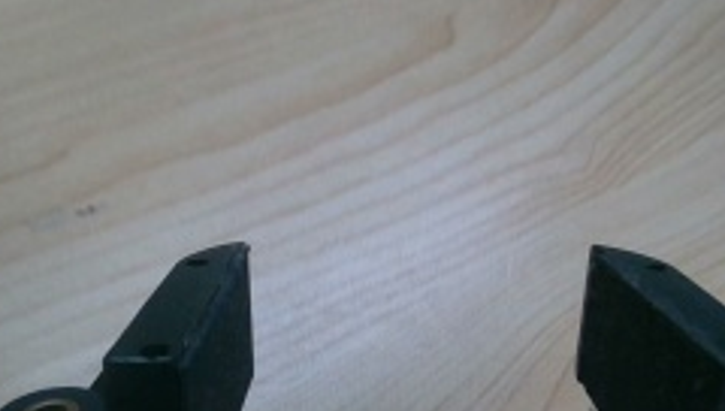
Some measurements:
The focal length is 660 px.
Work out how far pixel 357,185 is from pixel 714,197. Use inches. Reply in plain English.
About 4 inches.
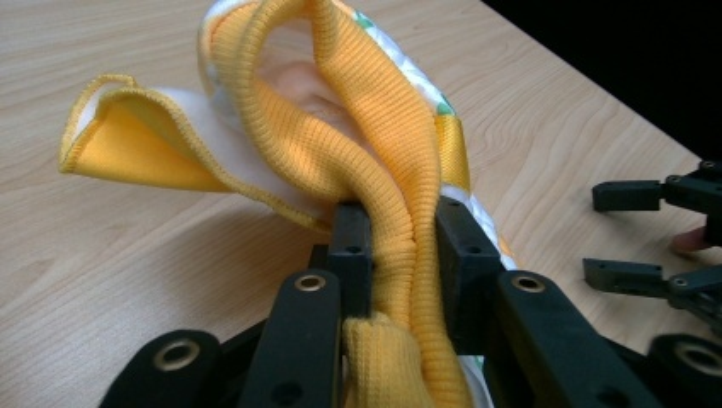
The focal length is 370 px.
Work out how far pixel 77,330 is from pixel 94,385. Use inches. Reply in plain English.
About 1 inch.
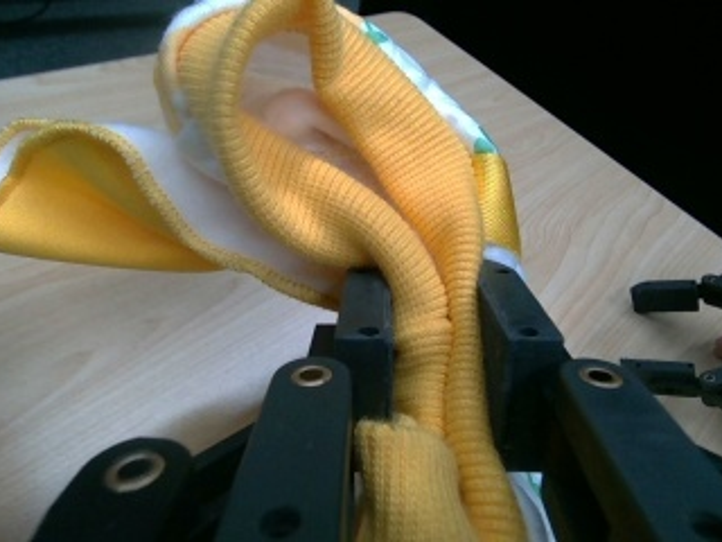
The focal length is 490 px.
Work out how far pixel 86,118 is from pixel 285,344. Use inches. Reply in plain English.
About 9 inches.
